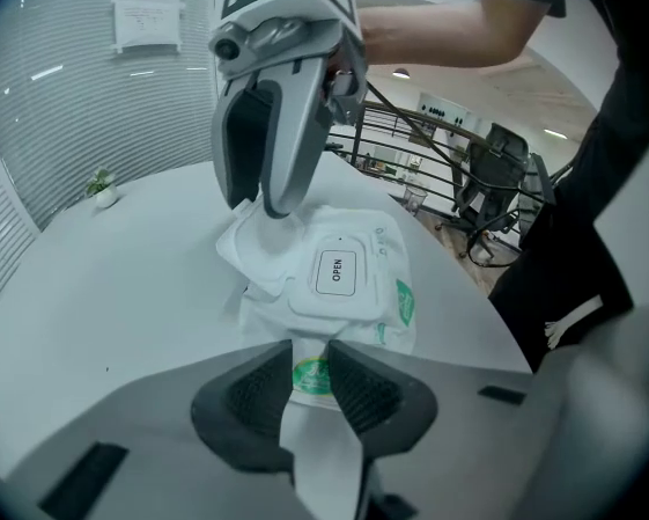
Next, the distance between point (385,185) and point (303,141). Give it in m. Roughly is fine. Just the number.

2.20

depth from camera for point (434,280)
Give it in m. Roughly is fine. Just the number.

0.20

What's the depth to point (385,185)? Give it in m. Roughly is fine. Just the number.

1.97

